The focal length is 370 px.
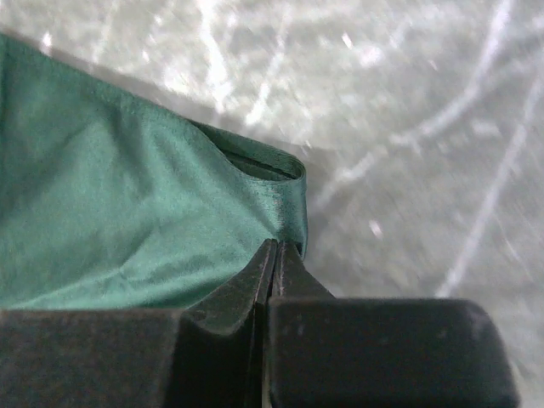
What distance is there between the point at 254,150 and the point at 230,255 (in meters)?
0.047

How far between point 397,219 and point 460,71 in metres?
0.060

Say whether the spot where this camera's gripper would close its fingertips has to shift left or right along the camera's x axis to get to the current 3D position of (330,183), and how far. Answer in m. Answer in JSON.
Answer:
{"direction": "right", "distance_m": 0.020}

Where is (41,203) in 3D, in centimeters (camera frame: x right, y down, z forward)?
(-11.9, 0.0, 19.6)

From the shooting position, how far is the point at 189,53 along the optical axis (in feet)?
0.536

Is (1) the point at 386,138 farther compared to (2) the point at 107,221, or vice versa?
(2) the point at 107,221

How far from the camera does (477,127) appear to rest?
0.131m

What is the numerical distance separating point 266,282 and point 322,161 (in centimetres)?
6.7

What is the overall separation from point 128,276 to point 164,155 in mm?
62

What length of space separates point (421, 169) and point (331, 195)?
36mm

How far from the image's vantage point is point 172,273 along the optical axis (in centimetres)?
17.4

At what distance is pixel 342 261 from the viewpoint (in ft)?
0.486

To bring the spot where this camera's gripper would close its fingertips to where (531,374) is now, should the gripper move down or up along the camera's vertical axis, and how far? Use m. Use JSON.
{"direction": "down", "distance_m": 0.045}

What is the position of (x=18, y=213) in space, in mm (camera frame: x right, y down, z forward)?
(-134, 5, 202)

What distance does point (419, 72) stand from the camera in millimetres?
136

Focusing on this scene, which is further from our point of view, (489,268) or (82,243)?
(82,243)

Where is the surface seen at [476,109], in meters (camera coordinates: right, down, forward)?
(0.075, -0.035, 0.130)

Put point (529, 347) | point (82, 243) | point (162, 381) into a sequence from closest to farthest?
1. point (162, 381)
2. point (529, 347)
3. point (82, 243)

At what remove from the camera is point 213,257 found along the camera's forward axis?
16.6 cm

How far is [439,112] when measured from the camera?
0.134 metres

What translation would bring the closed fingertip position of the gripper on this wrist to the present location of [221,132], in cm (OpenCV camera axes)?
(-2.5, -4.9, 1.1)

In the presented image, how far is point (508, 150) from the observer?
0.420ft

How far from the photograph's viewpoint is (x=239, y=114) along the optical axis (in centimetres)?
15.8

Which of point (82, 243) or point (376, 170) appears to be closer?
point (376, 170)

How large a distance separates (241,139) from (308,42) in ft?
0.158

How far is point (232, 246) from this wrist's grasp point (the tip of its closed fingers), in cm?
2.4

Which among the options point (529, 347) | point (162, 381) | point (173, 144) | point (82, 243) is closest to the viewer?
point (162, 381)
